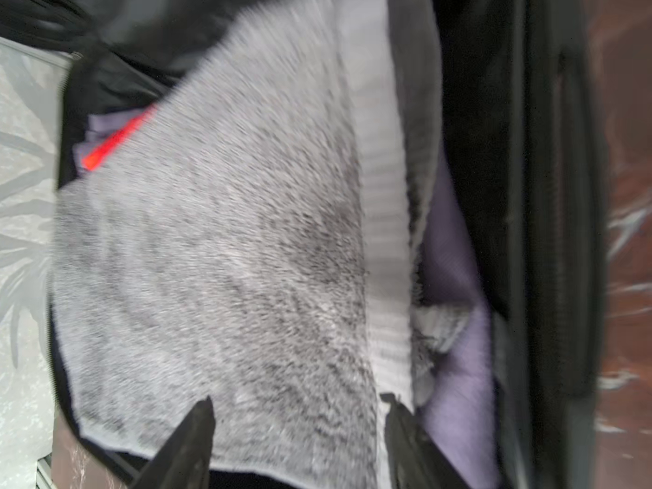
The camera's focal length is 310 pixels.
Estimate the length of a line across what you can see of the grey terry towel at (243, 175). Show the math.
Real size ≈ 19.8 cm
Edge pixels: (221, 468), (257, 7)
Size in the image = √((257 − 221)² + (468 − 7)²) = 462 px
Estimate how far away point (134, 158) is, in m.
0.216
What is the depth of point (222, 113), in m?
0.160
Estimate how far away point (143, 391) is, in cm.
19.3
